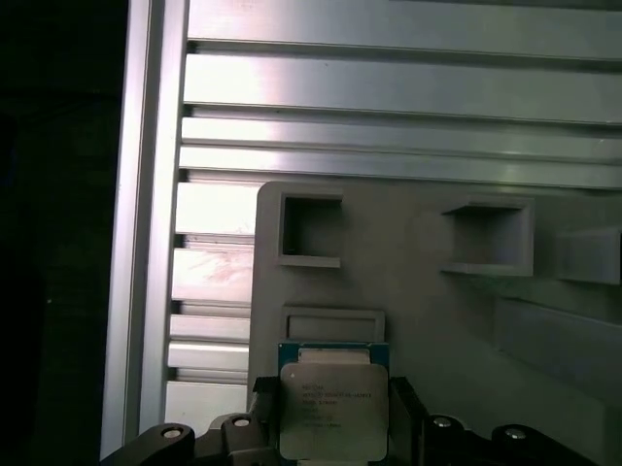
viewer distance to the spot at pixel 531,351: 7.4 inches
the spot at pixel 364,125 depth value: 9.2 inches
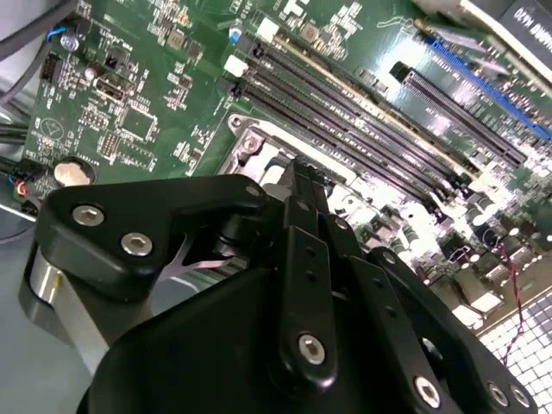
viewer distance to the spot at pixel 406,183: 8.1 inches
the spot at pixel 504,385 depth value: 3.2 inches
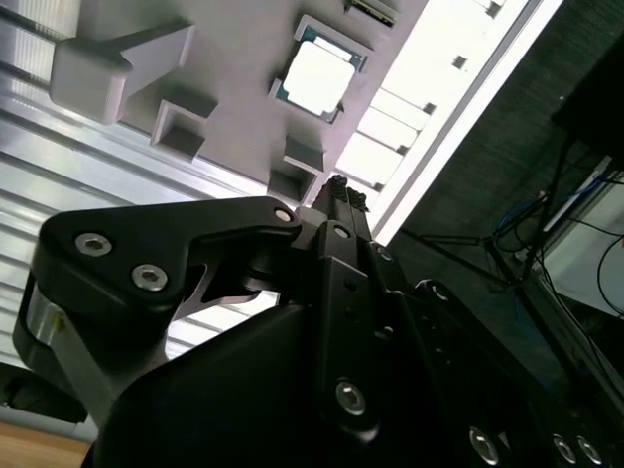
viewer distance to the spot at pixel 550,166: 48.6 inches
the spot at pixel 351,97 depth value: 12.1 inches
